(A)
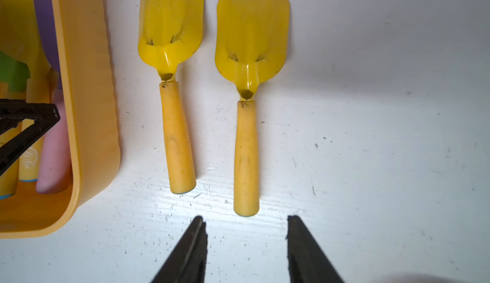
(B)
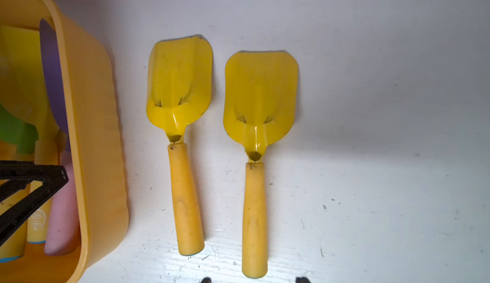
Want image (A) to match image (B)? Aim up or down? up
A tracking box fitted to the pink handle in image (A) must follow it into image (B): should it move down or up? down
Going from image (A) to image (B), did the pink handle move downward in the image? yes
